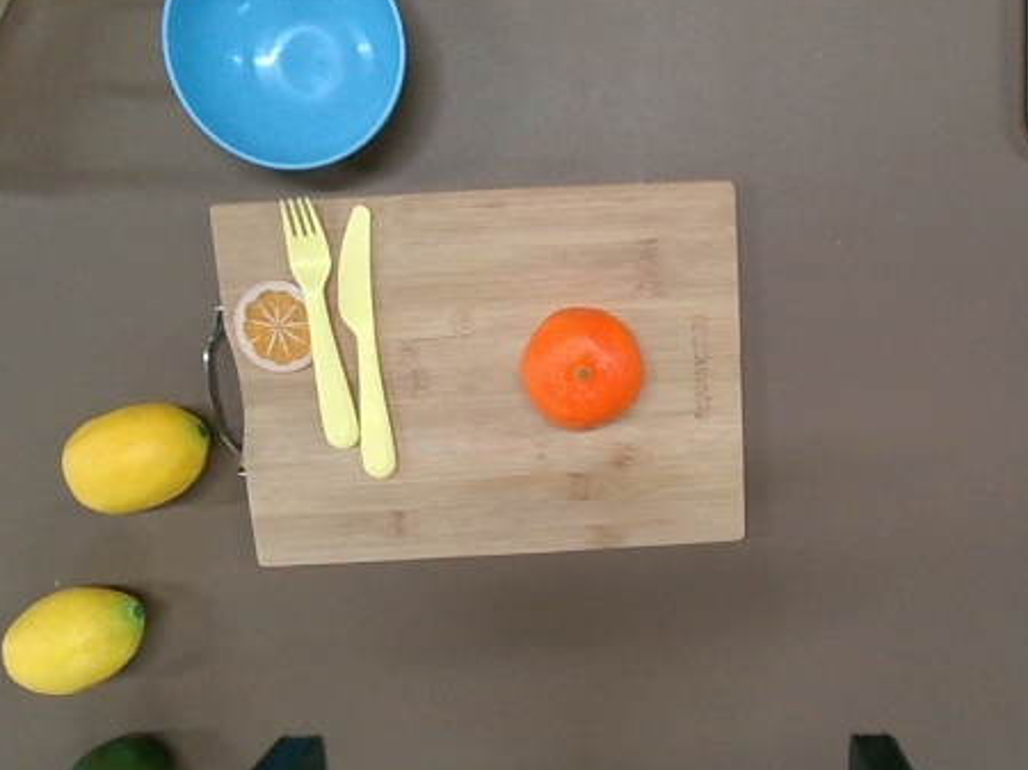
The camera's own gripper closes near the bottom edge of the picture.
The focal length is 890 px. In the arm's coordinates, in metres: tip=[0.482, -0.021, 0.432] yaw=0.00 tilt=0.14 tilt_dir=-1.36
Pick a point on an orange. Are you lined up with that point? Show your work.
Orange: at (581, 357)
Where the gripper would land: (611, 387)
Gap right in the picture ≈ -0.017 m
Gap up in the picture ≈ 0.018 m
Picture right, in the arm's axes = (cos(yaw), sin(yaw)) = (cos(0.00), sin(0.00)) = (1.000, 0.000)
Picture up, in the arm's axes = (-sin(yaw), cos(yaw)) = (0.000, 1.000)
Move = gap right × picture right + gap up × picture up = -0.017 × (1.000, 0.000) + 0.018 × (0.000, 1.000) = (-0.017, 0.018) m
New position = tip + move = (0.482, -0.021) + (-0.017, 0.018) = (0.465, -0.003) m
Distance to move = √((-0.017)² + 0.018²) = 0.025 m
Lined up (within 0.02 m)? 0.025 ≥ 0.02, so no
